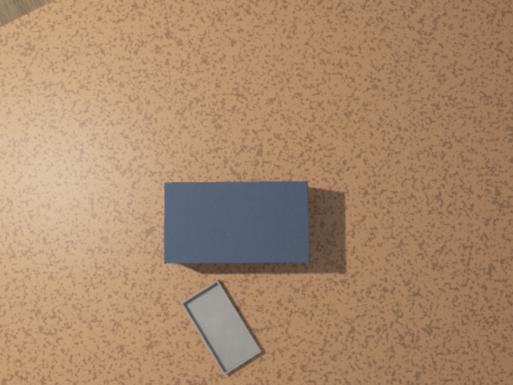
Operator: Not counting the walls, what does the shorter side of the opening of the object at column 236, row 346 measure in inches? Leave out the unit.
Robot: 2.3
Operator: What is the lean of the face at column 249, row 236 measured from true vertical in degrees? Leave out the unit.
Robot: 90
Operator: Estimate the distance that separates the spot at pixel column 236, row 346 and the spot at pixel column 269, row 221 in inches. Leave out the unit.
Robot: 7.7
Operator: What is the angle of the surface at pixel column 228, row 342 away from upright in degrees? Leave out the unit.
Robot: 90
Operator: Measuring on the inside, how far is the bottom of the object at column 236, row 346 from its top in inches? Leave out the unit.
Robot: 0.3
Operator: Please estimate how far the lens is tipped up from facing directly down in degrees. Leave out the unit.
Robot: 5
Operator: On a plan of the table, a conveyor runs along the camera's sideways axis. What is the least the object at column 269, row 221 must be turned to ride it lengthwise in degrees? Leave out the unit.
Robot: 0
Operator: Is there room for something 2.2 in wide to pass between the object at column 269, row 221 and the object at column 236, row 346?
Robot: No
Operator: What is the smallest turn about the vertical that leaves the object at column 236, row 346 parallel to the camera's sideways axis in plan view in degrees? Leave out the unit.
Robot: 58
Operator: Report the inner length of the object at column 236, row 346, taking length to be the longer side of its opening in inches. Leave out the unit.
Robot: 4.5
